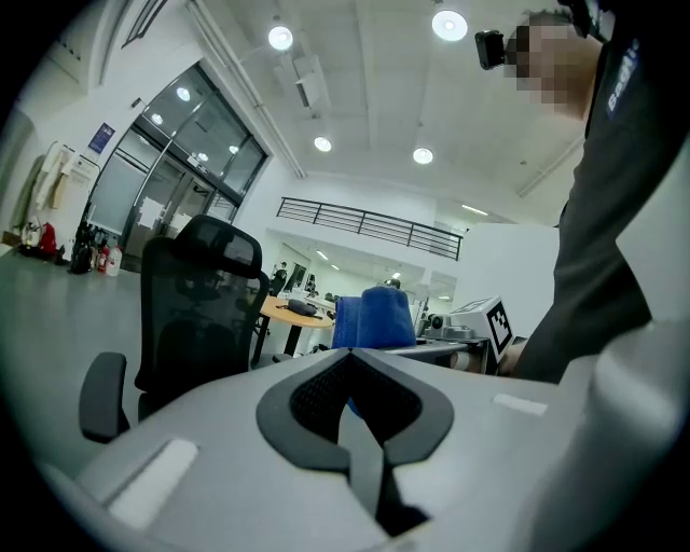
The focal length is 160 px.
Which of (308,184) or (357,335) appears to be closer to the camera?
(357,335)

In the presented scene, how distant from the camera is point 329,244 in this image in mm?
4876

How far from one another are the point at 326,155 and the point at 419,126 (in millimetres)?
3250

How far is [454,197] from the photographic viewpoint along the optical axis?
4.58 meters

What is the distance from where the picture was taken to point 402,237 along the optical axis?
4542mm

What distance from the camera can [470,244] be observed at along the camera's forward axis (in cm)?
373.7

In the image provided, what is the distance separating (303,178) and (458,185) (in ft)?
18.10

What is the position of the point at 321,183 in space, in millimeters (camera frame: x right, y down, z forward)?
(-955, -3161, 5434)

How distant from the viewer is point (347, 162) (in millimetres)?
4998

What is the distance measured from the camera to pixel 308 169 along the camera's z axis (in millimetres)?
5445

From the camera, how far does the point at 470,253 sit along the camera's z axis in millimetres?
3646

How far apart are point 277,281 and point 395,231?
351.2 centimetres

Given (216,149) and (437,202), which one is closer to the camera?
(216,149)

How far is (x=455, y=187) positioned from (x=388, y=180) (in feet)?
7.33

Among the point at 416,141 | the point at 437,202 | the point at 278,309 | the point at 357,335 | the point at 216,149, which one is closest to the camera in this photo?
the point at 357,335

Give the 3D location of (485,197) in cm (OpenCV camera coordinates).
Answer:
(459.1, -245.7, 421.5)

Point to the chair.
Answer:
(198,314)

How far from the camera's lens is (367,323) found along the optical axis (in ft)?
0.50
